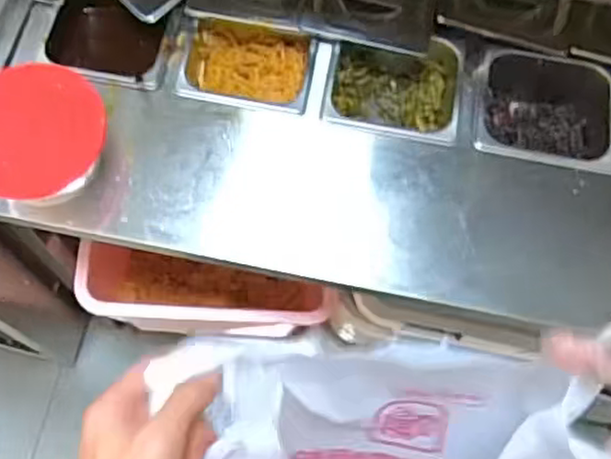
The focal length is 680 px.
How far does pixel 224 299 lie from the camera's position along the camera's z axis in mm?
1282

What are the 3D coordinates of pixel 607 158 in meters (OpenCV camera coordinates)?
(0.363, -0.087, 0.858)

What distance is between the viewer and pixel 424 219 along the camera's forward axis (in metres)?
0.820

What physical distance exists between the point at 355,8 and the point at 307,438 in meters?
0.568

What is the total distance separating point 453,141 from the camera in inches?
32.99

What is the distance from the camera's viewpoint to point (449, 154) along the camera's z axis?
827mm

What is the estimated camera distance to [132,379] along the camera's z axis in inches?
16.87

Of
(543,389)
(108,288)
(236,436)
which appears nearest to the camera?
(236,436)

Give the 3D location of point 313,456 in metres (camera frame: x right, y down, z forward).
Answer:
(0.006, 0.208, 0.631)

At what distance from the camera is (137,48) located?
916 millimetres

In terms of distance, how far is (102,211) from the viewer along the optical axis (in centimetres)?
79.3

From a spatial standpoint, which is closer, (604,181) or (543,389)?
(543,389)

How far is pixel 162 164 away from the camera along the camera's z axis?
80.3 centimetres

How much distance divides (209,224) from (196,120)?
136 mm

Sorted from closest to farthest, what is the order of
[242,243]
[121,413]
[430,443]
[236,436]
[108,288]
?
[121,413], [236,436], [430,443], [242,243], [108,288]

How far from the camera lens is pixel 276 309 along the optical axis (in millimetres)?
1306

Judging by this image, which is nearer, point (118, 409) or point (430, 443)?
point (118, 409)

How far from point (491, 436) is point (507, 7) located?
0.575m

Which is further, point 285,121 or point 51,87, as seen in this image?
point 285,121

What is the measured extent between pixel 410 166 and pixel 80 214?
0.398 m

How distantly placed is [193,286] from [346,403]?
749 mm

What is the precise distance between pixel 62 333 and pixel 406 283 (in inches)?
34.28

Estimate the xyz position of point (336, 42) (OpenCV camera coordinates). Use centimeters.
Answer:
(3.9, -24.2, 87.8)
